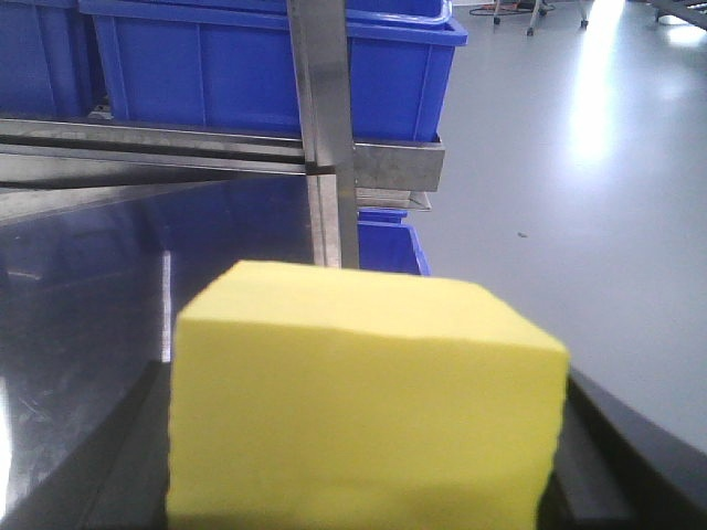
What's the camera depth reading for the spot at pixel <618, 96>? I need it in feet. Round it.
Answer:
9 ft
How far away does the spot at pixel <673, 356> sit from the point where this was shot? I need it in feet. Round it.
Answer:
4 ft
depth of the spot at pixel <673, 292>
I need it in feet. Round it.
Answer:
5 ft
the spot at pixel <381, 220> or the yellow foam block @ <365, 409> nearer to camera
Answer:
The yellow foam block @ <365, 409>
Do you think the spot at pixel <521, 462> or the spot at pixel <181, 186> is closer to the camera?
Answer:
The spot at pixel <521, 462>
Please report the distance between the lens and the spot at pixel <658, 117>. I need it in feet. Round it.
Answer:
8 ft
